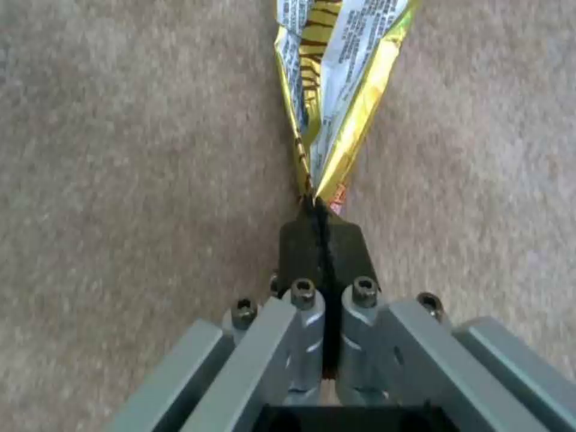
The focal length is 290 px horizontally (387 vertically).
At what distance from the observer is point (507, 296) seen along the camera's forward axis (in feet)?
0.627

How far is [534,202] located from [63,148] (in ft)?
0.906

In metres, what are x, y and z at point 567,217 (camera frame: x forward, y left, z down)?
(0.203, -0.195, 0.001)

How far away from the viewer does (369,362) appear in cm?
9.1

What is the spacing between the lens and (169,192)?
0.469ft

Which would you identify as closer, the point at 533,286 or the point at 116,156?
the point at 116,156

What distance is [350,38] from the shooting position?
138 mm

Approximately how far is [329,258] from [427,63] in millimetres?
126

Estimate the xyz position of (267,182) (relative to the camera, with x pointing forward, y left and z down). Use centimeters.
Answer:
(15.4, 1.1, -1.3)

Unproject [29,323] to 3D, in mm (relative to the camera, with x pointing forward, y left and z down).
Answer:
(130, 114, 36)

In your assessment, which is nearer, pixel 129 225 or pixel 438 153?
pixel 129 225

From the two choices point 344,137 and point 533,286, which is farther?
point 533,286

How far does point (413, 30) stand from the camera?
6.82 inches

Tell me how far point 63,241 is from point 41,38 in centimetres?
6.8

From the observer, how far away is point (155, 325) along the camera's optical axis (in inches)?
5.57

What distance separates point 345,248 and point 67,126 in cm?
13.0

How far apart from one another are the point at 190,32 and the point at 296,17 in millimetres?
53

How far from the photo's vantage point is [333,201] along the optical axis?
143 millimetres

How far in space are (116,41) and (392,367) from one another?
0.155 m

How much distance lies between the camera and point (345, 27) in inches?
5.43

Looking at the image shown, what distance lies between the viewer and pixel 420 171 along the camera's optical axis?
0.574ft
